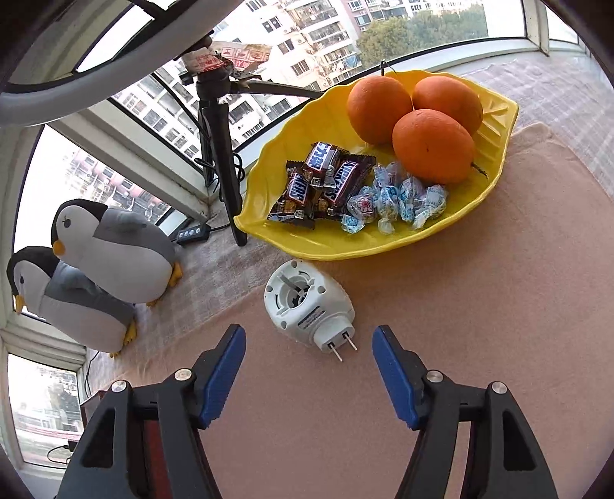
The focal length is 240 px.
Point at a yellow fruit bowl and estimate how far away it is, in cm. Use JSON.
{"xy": [322, 120], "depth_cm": 24.0}
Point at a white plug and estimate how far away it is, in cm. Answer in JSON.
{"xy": [307, 305], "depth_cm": 15.6}
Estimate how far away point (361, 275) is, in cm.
20.0
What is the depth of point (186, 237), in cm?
32.1
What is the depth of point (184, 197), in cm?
28.7
